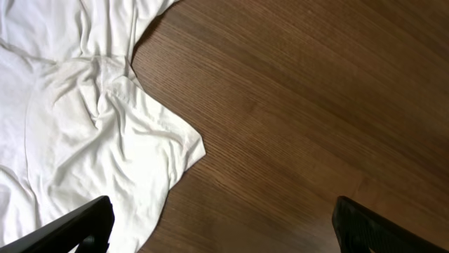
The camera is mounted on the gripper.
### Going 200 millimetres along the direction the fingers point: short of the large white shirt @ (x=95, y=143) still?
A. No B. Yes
A

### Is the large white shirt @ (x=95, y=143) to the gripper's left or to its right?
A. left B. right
A

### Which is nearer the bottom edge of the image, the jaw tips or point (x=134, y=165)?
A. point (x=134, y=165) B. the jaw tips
B

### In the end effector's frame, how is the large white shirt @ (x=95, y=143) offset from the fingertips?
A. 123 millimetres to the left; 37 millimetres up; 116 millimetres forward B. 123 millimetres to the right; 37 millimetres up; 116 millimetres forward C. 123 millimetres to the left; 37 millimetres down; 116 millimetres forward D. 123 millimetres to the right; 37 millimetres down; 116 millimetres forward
C

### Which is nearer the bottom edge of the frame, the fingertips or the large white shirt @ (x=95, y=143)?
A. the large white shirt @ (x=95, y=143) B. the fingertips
B

